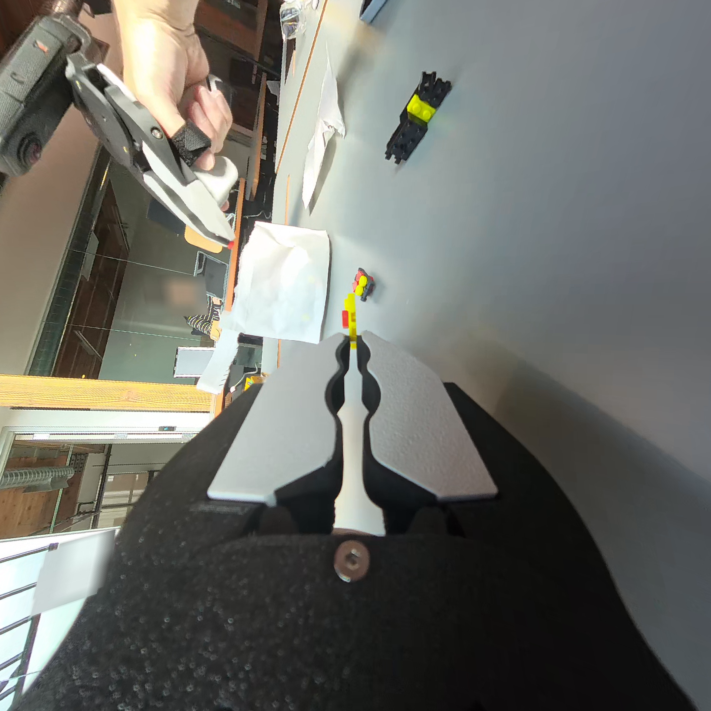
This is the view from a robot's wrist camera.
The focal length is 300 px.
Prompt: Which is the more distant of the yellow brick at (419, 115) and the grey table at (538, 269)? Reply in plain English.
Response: The more distant is the yellow brick.

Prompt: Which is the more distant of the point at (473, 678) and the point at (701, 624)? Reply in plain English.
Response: The more distant is the point at (701, 624).

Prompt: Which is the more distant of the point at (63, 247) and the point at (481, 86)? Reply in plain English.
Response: The more distant is the point at (63, 247).

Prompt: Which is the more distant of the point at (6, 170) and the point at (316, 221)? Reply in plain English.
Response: The more distant is the point at (316, 221).

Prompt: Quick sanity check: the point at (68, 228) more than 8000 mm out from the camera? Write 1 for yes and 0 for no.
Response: 0

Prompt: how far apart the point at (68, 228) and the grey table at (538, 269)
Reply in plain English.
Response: That's roughly 4952 mm.

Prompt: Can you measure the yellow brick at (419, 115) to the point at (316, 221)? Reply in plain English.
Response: My estimate is 226 mm.

